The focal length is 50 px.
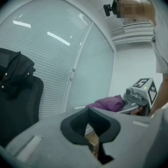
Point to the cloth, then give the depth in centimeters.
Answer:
(106,103), 11.1 centimeters

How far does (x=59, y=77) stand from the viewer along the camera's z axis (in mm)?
463

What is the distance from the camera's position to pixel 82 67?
0.624 metres

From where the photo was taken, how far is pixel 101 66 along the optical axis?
2.918ft

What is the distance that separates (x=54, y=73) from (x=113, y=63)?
153.7 centimetres

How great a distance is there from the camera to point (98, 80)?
0.872 metres

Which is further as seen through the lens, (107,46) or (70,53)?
(107,46)

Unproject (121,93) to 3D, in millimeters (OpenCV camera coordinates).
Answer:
(972, 263, 1069)

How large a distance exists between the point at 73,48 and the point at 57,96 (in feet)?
1.840

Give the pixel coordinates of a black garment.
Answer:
(17,74)

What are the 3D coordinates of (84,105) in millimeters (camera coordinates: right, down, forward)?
(6, 330, 712)

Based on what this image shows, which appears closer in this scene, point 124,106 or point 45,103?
point 124,106

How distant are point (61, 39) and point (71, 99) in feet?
2.264

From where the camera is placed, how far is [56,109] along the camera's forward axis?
0.469 metres

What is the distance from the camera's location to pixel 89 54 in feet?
2.198

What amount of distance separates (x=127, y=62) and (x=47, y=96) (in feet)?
6.485

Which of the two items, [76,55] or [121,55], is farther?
[121,55]

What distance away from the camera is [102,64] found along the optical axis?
909mm

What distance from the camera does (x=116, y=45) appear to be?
147.5 centimetres
